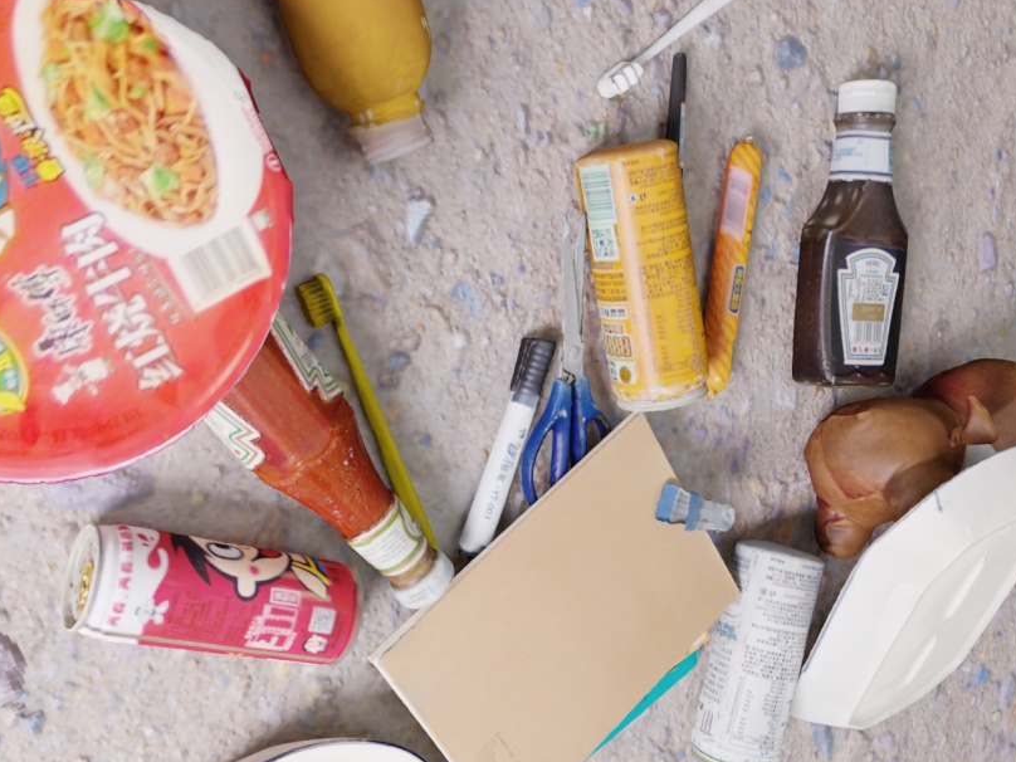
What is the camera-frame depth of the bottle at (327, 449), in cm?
56.5
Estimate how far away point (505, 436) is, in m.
0.64
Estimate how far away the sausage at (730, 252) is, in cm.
71.2
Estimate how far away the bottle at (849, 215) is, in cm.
75.2
